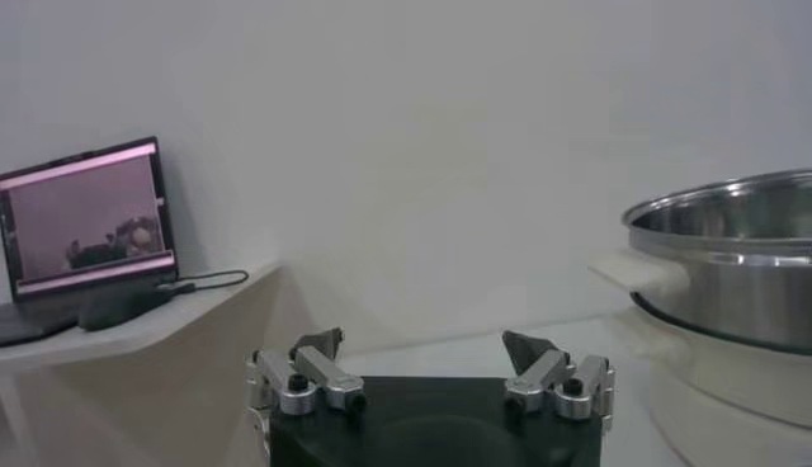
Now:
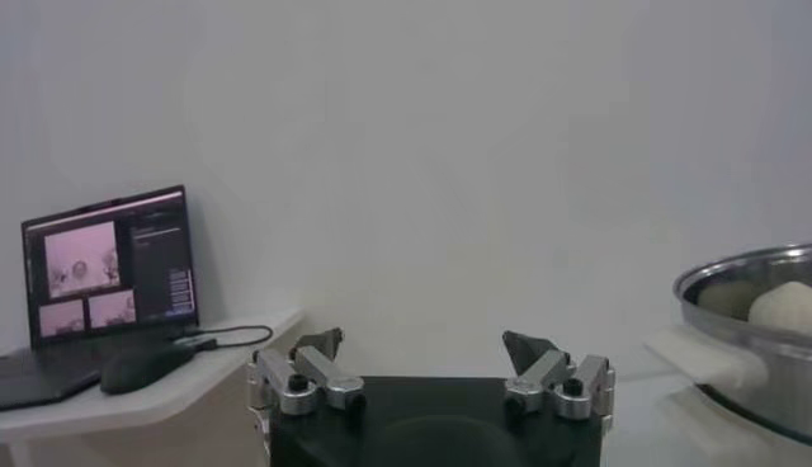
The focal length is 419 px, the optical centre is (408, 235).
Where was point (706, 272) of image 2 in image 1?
[654, 205]
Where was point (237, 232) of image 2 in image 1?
[213, 183]
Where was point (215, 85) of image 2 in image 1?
[182, 32]
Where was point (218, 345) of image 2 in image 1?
[196, 288]
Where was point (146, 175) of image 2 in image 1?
[117, 127]
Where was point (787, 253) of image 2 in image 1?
[726, 187]
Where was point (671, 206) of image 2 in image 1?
[634, 151]
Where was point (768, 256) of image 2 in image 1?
[710, 191]
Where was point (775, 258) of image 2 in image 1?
[716, 192]
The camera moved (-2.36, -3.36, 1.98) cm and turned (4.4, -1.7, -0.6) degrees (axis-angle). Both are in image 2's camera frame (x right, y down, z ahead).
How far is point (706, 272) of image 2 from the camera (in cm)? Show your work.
In image 1: (654, 205)
Lens distortion: small
With the camera's turn undone = (654, 205) rotated by (-4.4, 1.7, 0.6) degrees = (671, 240)
Parallax in x = 671 - 706 = -35 px
Pixels from centre = 671 - 408 = 263 px
Depth = (focal length · move right - pixels from centre · move ahead) / parallax = (419 · (-2.36) - 263 · 1.98) / (-35) = (-988.84 - 520.74) / (-35) = -1509.58 / (-35) = 43.1 cm
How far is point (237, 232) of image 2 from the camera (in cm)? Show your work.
In image 1: (213, 183)
Lens distortion: small
With the camera's turn undone = (213, 183) rotated by (-4.4, 1.7, 0.6) degrees = (230, 214)
Parallax in y = 214 - 232 = -18 px
Pixels from centre = 214 - 235 = -21 px
Depth = (focal length · move down - pixels from centre · move ahead) / parallax = (419 · (-3.36) - (-21) · 1.98) / (-18) = (-1407.84 - (-41.58)) / (-18) = -1366.26 / (-18) = 75.9 cm
